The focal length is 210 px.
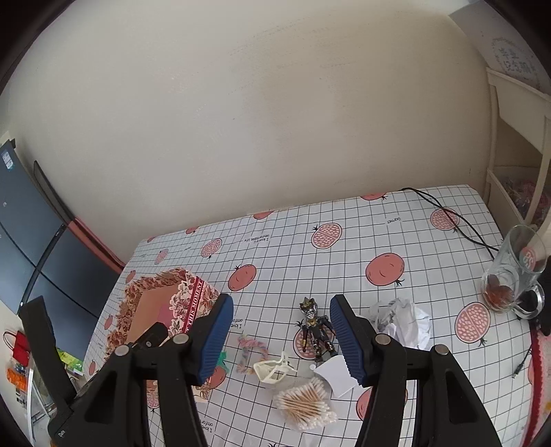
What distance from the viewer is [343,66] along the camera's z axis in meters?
0.300

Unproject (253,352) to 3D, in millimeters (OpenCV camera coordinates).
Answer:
(-44, 188, 327)

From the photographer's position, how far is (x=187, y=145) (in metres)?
0.526

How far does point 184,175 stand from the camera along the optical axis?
0.615 metres

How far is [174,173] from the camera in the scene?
24.17 inches

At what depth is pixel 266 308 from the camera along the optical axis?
1.246 ft

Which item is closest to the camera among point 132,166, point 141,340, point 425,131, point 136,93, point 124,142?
point 141,340

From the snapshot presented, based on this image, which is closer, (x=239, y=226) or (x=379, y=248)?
(x=379, y=248)

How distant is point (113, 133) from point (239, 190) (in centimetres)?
54.3

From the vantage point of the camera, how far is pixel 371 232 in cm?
39.3

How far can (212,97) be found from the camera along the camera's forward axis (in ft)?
1.326

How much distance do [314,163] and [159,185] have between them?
0.556m

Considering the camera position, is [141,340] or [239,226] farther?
[239,226]

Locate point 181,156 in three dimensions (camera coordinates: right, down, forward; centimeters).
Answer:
(-29.8, -26.3, 55.7)

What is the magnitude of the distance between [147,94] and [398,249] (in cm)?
72.6

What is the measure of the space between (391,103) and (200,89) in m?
0.439

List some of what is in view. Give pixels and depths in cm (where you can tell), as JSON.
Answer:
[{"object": "glass mug", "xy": [515, 272]}, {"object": "white card", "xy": [339, 377], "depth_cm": 23.0}]

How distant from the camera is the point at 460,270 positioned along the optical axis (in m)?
0.257
